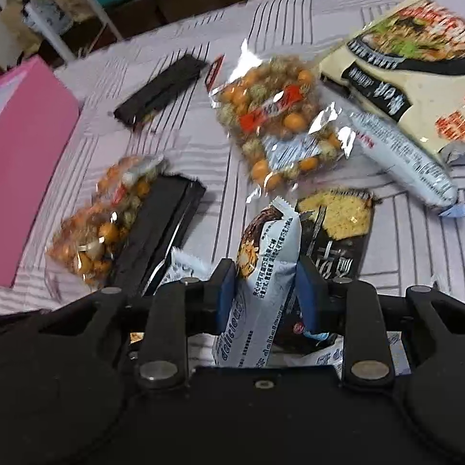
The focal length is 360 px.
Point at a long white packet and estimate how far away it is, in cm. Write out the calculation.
Position in the image: (403, 156)
Endpoints: (392, 177), (419, 147)
Size in pixels = √((419 − 392)² + (177 − 147)²) = 40 px
Physical size ≈ 2.5 cm
Depth = focal length × physical size / size in pixels = 360 × 2.5 / 40 = 22.5 cm
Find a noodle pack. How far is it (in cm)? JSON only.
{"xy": [427, 69], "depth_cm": 23.4}
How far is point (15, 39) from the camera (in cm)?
156.0
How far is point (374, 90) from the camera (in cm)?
25.9
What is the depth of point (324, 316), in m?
0.096
